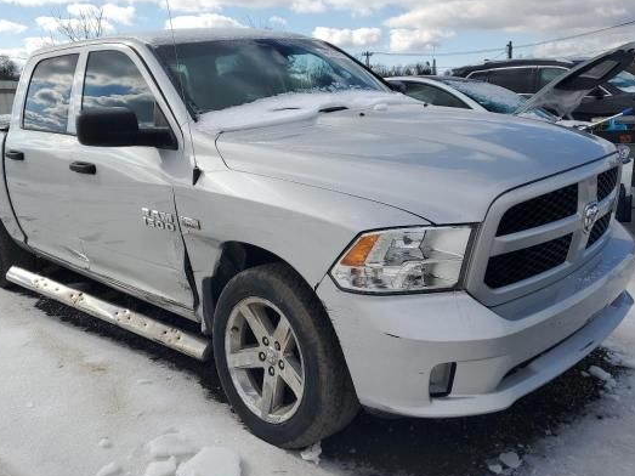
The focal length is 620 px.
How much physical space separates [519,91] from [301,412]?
813 centimetres

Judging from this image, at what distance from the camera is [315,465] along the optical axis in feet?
8.51

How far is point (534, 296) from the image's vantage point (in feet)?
7.66

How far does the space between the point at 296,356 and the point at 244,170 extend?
2.63 feet

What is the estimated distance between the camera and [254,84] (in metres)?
3.31

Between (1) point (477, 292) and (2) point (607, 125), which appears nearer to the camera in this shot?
(1) point (477, 292)

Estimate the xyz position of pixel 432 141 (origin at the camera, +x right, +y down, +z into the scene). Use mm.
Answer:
(470, -394, 2542)

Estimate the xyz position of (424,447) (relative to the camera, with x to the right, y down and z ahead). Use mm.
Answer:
(453, 889, 2683)

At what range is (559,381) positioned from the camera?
3.16 m

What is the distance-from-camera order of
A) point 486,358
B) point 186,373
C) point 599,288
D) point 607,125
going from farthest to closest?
1. point 607,125
2. point 186,373
3. point 599,288
4. point 486,358

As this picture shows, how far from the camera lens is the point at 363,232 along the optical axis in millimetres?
2141

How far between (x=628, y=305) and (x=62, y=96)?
341 centimetres

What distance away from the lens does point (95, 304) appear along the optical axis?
3.83 metres

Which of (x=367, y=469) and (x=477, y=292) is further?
(x=367, y=469)

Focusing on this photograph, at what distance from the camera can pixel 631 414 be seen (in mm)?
2885

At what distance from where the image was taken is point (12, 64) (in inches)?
1319

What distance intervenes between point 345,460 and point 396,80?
5.47 m

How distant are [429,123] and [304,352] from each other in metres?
1.22

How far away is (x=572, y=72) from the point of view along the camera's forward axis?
13.4 ft

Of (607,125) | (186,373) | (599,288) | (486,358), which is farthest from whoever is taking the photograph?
(607,125)

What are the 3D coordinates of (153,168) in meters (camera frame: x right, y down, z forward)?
(-0.80, -0.34, 2.99)

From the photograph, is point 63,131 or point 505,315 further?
point 63,131

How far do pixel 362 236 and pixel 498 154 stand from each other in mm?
676
